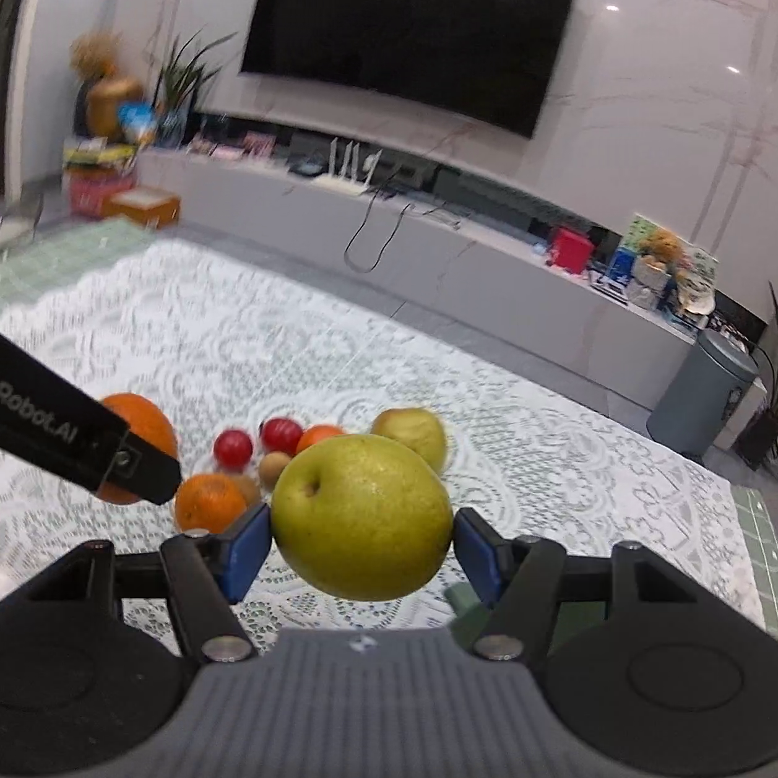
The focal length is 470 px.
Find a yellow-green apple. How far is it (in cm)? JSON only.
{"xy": [363, 525], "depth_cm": 12.2}
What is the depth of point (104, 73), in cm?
167.2
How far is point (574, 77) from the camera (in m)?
1.216
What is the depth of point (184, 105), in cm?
172.7
